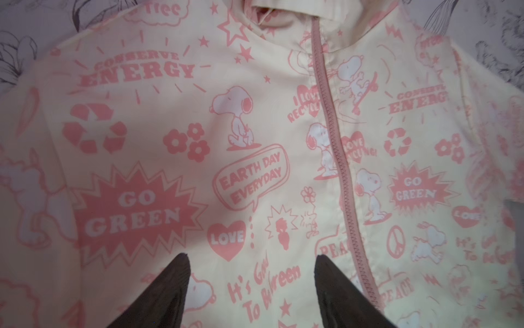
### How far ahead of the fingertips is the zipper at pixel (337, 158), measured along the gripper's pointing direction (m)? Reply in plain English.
Roughly 0.095 m ahead of the tips.

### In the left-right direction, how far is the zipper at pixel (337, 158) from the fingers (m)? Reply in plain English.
Looks like 0.079 m right.

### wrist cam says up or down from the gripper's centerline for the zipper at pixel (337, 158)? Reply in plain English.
The answer is up.

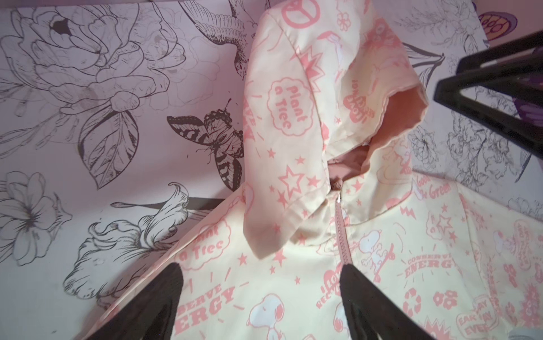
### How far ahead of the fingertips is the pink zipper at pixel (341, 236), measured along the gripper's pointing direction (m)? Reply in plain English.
Roughly 0.094 m ahead of the tips.

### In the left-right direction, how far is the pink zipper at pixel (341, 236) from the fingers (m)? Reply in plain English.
Looks like 0.087 m right.

